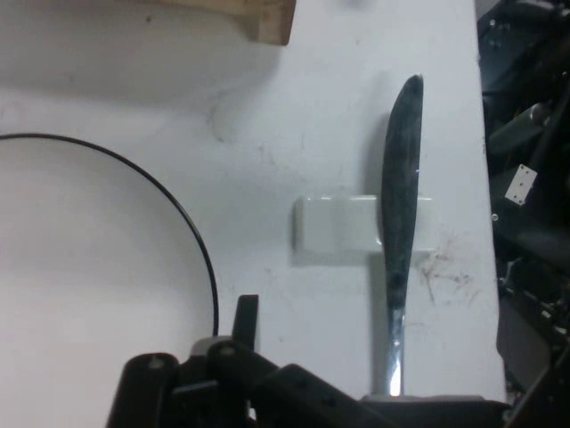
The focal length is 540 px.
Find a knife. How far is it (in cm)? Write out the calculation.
Pixel: (401, 197)
Endpoints: (380, 233), (414, 235)
Size in pixels = sqrt((414 - 380)**2 + (235 - 233)**2) = 34 px
Physical size ~ 1.7 cm
Distance from the camera = focal length * physical size / size in pixels = 540 * 1.7 / 34 = 27.0 cm
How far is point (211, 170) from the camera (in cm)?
28.6
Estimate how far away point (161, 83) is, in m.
0.29
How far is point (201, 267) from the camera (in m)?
0.28
